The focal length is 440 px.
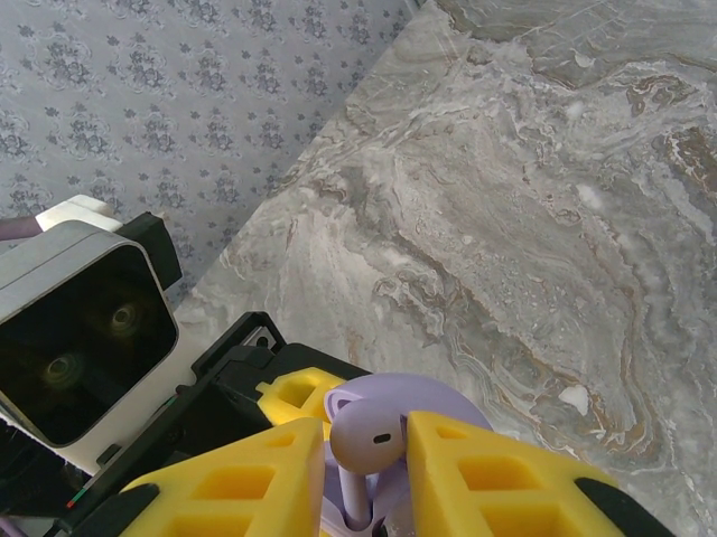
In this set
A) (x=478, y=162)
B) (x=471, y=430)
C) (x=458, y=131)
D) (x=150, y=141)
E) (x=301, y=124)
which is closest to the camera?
(x=471, y=430)

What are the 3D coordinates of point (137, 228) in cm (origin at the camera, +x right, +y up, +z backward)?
(-6.4, 1.1, -12.4)

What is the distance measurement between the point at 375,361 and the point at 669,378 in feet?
0.776

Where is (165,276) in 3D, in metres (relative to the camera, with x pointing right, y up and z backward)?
(-0.060, -0.002, -0.135)

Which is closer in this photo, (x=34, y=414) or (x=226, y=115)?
(x=34, y=414)

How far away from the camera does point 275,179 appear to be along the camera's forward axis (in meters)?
0.749

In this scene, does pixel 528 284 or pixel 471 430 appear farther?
pixel 528 284

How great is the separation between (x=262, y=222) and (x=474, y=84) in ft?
1.152

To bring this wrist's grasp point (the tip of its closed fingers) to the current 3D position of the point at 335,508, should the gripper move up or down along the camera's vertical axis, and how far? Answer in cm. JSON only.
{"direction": "down", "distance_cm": 1.9}

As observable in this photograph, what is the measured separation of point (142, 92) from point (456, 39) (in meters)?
0.438

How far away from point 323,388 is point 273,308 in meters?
0.430

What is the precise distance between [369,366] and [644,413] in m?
0.229

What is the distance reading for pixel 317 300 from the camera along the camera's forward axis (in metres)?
0.513

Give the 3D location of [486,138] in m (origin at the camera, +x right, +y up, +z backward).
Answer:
(0.142, 0.147, -0.490)

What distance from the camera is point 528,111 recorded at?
0.474m

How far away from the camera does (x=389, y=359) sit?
1.380 ft

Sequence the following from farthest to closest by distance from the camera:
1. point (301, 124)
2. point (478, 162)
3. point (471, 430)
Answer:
point (301, 124)
point (478, 162)
point (471, 430)

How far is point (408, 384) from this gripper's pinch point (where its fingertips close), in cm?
1.8

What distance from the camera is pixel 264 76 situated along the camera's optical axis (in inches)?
26.36

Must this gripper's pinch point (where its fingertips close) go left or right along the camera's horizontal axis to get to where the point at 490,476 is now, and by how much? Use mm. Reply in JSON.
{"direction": "right", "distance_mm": 20}

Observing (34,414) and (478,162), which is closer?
(34,414)

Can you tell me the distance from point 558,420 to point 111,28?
0.647 metres

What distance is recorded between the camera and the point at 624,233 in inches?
13.92

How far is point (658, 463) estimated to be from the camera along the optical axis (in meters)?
0.273

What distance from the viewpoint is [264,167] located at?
0.730 meters

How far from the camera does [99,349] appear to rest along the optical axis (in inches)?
4.24

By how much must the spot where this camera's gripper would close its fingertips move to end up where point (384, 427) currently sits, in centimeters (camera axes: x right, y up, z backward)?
(0.5, -0.1, -0.5)
